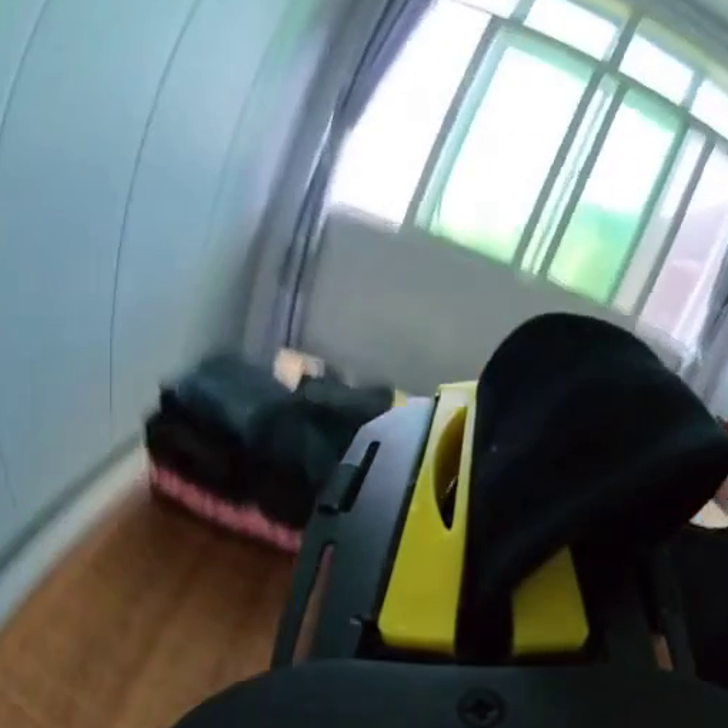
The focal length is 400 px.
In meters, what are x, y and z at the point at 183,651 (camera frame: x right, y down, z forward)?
(-0.547, 0.741, 0.893)

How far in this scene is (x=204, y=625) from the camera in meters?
0.989

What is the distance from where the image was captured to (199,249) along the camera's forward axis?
278.7cm

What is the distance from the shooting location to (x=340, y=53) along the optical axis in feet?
10.313

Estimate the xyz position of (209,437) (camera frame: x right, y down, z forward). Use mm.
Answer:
(-490, 215, 1225)

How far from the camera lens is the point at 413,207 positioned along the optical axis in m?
3.583

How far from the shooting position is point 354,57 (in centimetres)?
318.4

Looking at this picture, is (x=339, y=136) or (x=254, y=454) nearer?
(x=254, y=454)

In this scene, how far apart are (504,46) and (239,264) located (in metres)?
3.118

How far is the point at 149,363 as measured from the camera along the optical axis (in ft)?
8.682

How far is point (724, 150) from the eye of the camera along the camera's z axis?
8.657 feet

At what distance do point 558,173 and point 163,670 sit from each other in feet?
13.689

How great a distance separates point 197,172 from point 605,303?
11.839 feet

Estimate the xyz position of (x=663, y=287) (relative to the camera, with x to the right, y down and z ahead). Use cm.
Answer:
(291.3, -84.5, 322.0)

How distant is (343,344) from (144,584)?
10.126 feet

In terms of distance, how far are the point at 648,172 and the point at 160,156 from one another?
3976mm

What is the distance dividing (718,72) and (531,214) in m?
2.722

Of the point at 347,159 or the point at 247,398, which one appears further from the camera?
the point at 347,159

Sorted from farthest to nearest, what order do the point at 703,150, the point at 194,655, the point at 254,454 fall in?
the point at 703,150
the point at 254,454
the point at 194,655

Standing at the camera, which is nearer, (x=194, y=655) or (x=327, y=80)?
(x=194, y=655)

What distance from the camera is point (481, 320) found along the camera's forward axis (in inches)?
142.82

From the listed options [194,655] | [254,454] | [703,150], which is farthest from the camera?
[703,150]

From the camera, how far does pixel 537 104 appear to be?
3.075 meters
